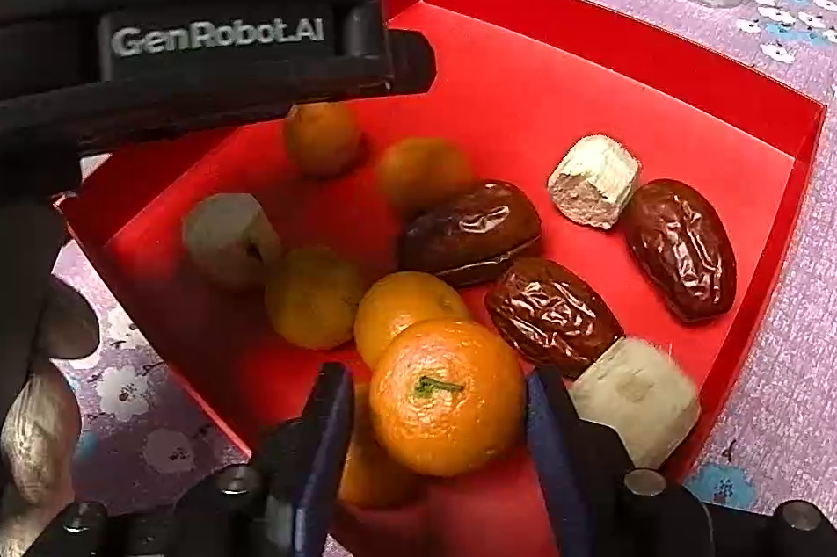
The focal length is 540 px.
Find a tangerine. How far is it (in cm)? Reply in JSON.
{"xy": [445, 386], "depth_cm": 11.1}
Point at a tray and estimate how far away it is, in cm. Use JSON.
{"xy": [548, 61], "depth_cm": 25.9}
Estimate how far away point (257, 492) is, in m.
0.07
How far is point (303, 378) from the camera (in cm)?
17.1
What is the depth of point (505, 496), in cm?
14.1
